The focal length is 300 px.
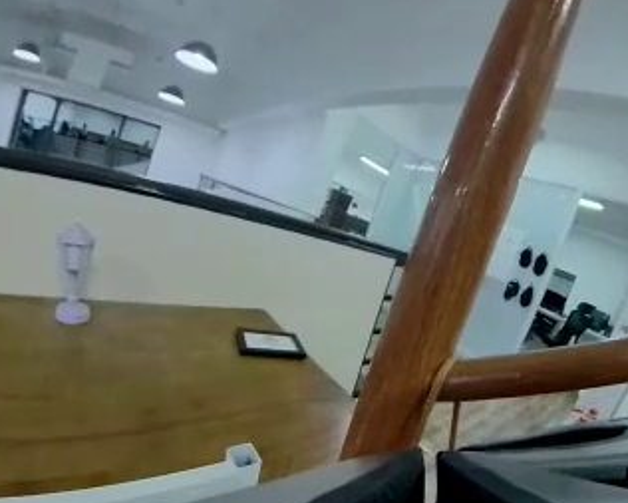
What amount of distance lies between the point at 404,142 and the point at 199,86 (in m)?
3.705

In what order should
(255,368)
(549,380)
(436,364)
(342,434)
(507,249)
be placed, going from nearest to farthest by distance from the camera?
(549,380), (436,364), (342,434), (255,368), (507,249)

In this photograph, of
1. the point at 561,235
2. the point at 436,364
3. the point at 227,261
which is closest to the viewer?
the point at 436,364

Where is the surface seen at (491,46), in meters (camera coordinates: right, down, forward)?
(0.067, -0.092, 0.104)

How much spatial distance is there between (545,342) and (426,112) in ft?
11.956

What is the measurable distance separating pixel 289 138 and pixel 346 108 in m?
1.242

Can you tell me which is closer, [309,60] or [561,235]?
[561,235]

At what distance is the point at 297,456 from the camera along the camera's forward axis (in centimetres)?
39.9

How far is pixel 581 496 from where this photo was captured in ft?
0.127

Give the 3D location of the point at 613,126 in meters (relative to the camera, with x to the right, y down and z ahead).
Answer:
(2.835, -1.487, 2.005)

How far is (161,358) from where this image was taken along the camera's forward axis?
0.573 m

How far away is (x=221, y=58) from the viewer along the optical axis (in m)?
4.538

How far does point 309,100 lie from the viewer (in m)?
3.412

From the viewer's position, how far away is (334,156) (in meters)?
3.605

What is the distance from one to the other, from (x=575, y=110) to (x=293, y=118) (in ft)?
11.605

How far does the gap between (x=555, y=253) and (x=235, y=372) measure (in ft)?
11.206

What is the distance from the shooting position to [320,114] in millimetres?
3640

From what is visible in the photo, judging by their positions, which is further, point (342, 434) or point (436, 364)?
point (342, 434)

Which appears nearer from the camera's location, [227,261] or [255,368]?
[255,368]

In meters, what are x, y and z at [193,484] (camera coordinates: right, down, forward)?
(-0.122, 0.194, 0.229)

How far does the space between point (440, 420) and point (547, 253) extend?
90.11 inches

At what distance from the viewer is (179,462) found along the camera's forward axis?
348 millimetres

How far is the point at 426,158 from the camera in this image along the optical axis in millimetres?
4227
